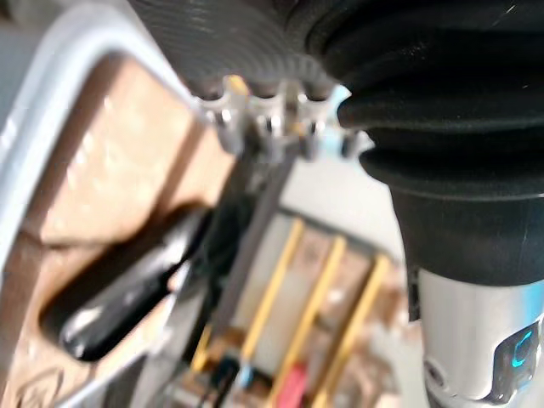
[INFO] camera-to-housing at 127,297 distance: 35.7 cm
[INFO] camera-to-pixel 436,231 distance: 6.4 cm
[INFO] camera-to-pixel 450,14 distance: 4.2 cm
[INFO] camera-to-pixel 206,24 distance: 7.0 cm
